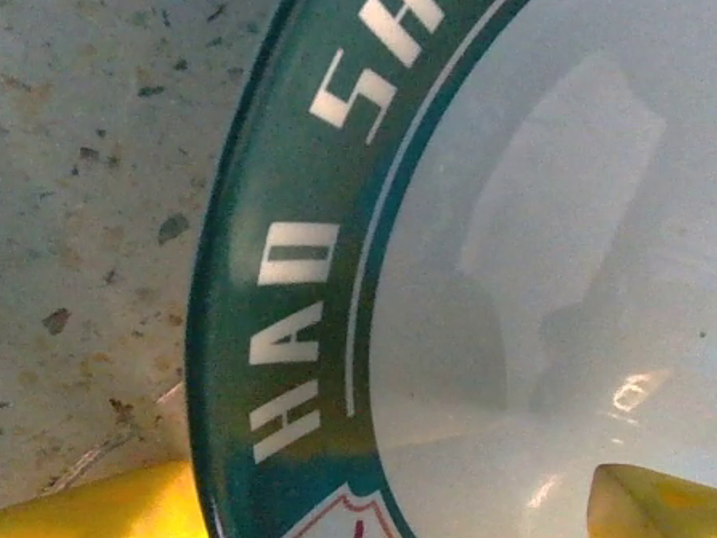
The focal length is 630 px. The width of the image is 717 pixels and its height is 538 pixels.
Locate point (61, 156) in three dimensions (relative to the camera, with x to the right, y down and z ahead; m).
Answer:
(-0.035, -0.013, 0.074)

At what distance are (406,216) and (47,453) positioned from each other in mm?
58

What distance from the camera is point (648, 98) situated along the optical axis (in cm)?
9.0

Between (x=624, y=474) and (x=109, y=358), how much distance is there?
0.070m

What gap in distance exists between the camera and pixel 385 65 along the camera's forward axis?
0.069 meters

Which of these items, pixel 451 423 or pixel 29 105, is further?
pixel 451 423

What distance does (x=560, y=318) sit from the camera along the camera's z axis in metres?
0.100

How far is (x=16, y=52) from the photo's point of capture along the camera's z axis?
7.0 cm

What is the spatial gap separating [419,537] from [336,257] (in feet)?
0.168

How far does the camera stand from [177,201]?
0.261ft

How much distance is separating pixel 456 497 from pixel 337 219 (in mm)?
54

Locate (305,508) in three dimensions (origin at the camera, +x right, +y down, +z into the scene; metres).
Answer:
(-0.007, 0.032, 0.083)

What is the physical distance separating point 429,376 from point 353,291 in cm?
2.2

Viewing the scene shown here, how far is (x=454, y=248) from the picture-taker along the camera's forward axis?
8.8 centimetres

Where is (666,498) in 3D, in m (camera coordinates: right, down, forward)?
(0.038, 0.029, 0.076)

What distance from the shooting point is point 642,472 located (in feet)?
0.272

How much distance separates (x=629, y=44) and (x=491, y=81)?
2.3 cm

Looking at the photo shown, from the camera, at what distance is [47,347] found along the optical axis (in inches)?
3.19

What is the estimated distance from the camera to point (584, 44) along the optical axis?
0.083m

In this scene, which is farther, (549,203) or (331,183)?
(549,203)
